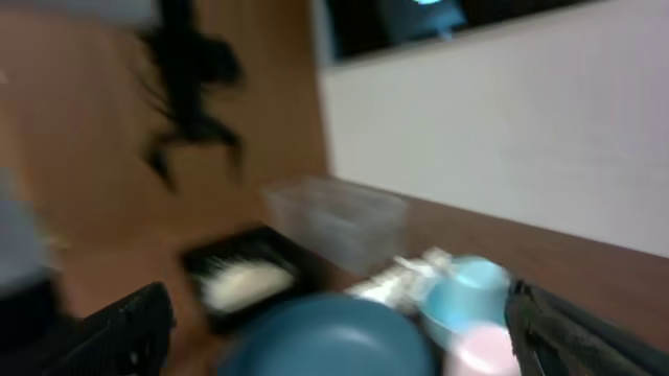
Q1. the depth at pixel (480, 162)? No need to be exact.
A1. around 70 centimetres

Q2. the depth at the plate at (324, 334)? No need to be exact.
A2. around 41 centimetres

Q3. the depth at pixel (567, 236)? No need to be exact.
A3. around 58 centimetres

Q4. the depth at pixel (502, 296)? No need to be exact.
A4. around 34 centimetres

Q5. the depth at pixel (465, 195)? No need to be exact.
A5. around 75 centimetres

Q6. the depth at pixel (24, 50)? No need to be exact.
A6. around 72 centimetres

